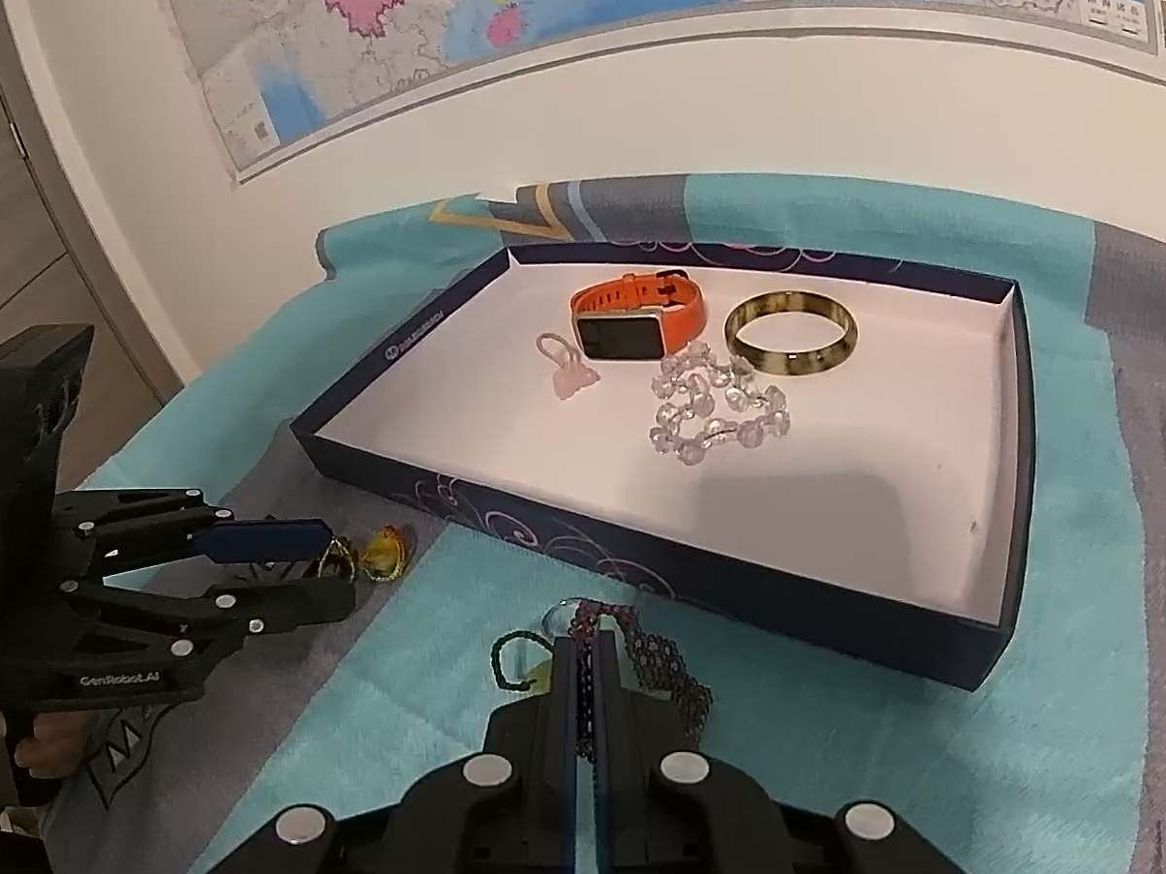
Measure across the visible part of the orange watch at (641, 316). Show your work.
True size: about 6.3 cm
Edges: (572, 322), (705, 311)
Size in pixels = sqrt((705 - 572)^2 + (322 - 311)^2) = 133 px
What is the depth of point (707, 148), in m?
0.323
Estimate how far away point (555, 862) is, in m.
0.065
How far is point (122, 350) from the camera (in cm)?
106.8
